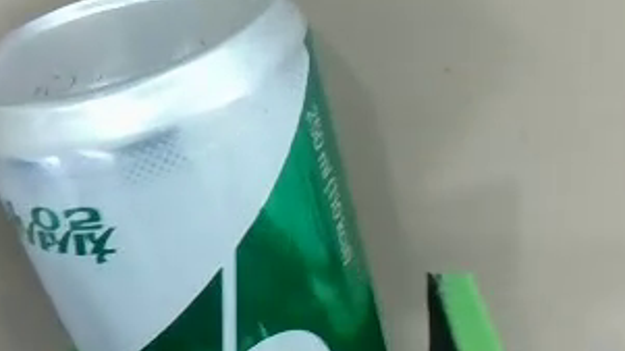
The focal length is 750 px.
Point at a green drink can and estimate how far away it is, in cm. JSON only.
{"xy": [158, 142], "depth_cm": 8.9}
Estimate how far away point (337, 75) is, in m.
0.148
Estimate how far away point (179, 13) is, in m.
0.111
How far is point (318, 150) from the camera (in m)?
0.103
